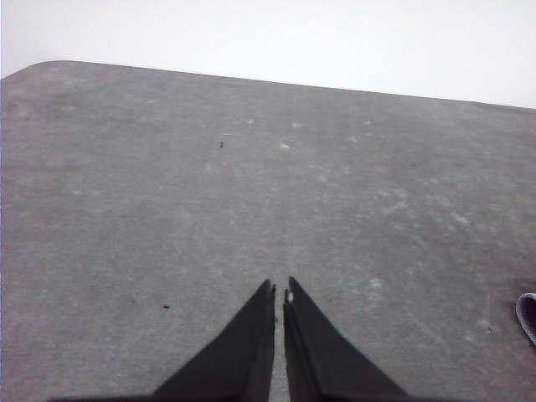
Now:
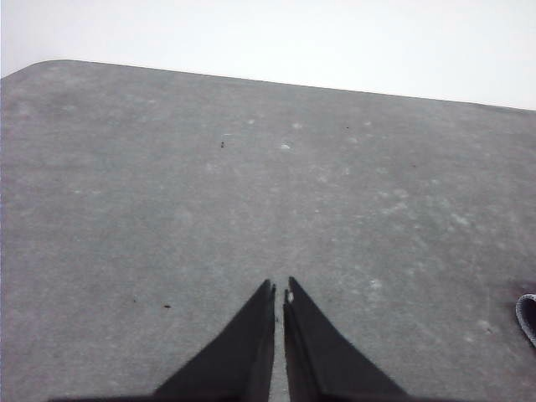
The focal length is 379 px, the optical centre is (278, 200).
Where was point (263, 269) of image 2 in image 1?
[262, 269]
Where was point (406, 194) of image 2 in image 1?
[406, 193]
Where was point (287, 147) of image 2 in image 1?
[287, 147]
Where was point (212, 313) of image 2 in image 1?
[211, 313]
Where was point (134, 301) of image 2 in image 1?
[133, 301]
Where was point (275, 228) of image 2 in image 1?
[275, 228]
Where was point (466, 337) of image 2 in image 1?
[466, 337]
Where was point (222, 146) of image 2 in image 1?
[221, 146]
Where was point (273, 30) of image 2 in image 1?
[272, 30]
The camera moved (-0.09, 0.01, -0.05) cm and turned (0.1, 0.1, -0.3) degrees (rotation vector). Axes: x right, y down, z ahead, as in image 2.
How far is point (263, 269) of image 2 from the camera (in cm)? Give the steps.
Match in image 1: (262, 269)
Lens distortion: small
Corrected for the turn = (262, 269) rotated by (-0.1, -0.1, 0.3) degrees = (261, 270)
Disparity in x = 261 - 263 = -2 px, too small to triangulate
Depth by eye ≈ 29.3 cm
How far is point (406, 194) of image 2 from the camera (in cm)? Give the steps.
Match in image 1: (406, 193)
Lens distortion: small
Corrected for the turn = (406, 193) rotated by (-0.1, -0.1, 0.3) degrees = (405, 194)
Disparity in x = 405 - 406 = -1 px, too small to triangulate
Depth by eye ≈ 41.4 cm
